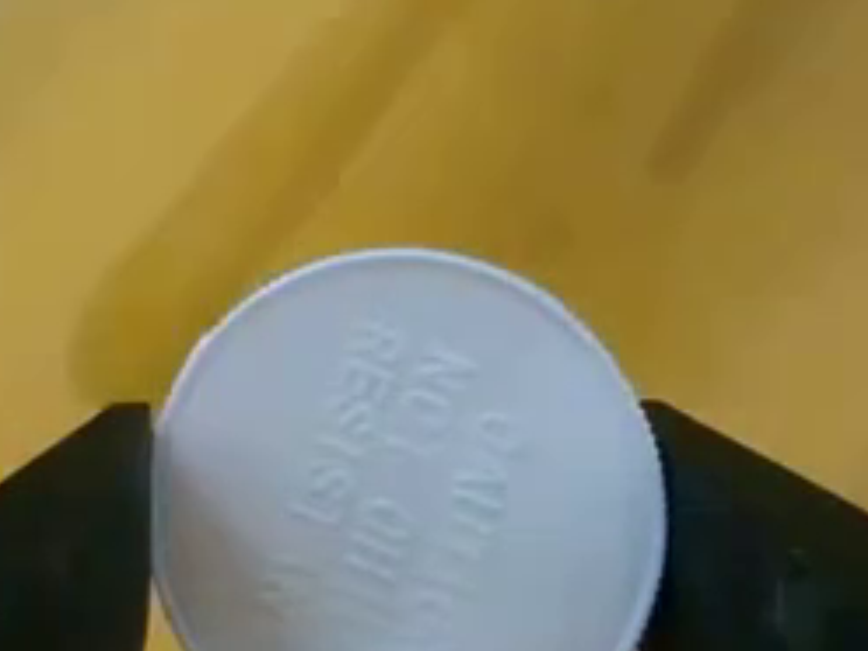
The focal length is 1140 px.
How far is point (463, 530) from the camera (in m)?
0.092
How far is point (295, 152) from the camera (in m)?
0.186
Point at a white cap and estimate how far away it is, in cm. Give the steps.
Position in the image: (411, 512)
Opposite edges: (152, 516), (666, 516)
Span in the image = 666 − 152 = 514 px
True span ≈ 4.3 cm
Depth = focal length × true span ÷ span in the image = 1140 × 4.3 ÷ 514 = 9.5 cm
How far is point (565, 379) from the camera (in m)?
0.092
